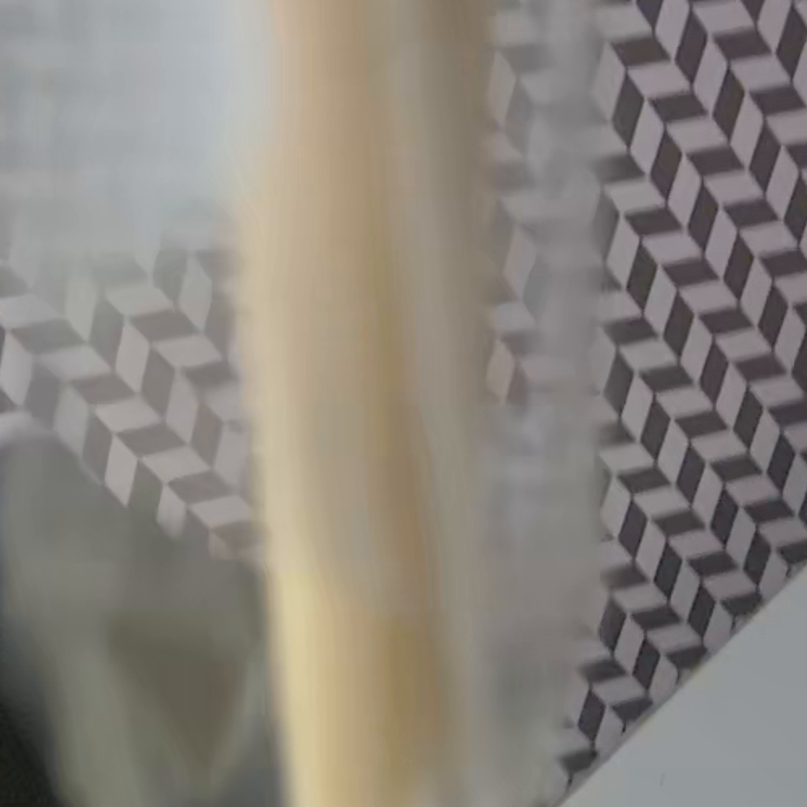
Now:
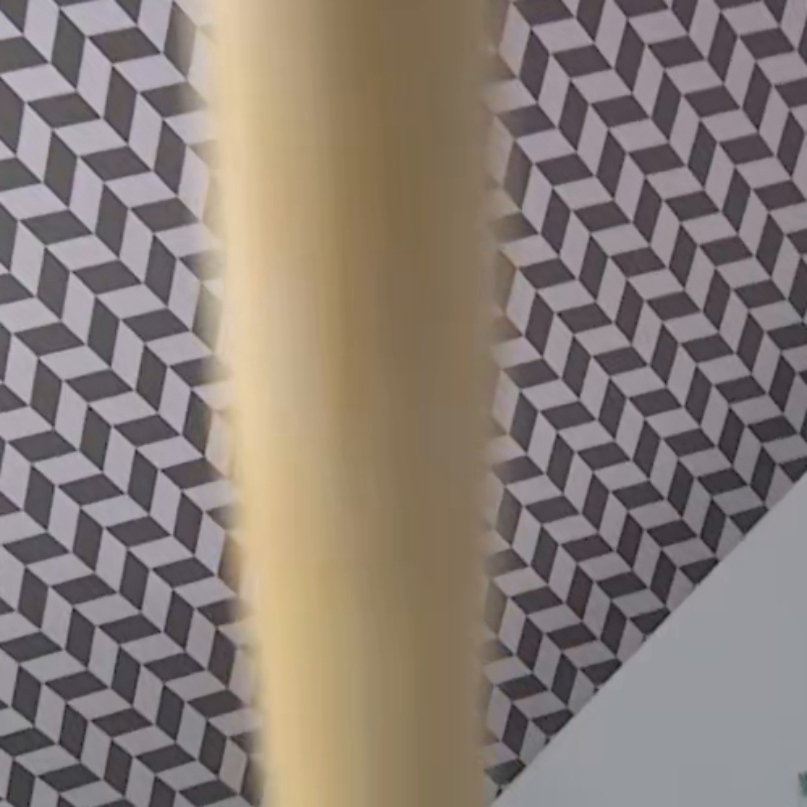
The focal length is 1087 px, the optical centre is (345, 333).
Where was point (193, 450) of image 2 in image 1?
[201, 462]
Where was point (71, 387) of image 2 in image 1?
[72, 389]
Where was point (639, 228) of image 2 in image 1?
[693, 235]
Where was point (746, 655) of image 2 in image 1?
[801, 712]
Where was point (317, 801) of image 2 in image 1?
moved
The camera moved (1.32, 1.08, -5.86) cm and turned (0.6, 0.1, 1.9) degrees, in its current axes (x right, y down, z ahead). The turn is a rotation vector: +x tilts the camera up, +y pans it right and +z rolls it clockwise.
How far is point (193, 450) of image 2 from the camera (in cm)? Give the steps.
Match in image 1: (201, 462)
Lens distortion: small, but non-square pixels can throw off triangulation
Estimated depth ≈ 67.2 cm
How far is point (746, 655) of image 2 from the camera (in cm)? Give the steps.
Match in image 1: (801, 712)
Lens distortion: small, but non-square pixels can throw off triangulation
Estimated depth ≈ 63.8 cm
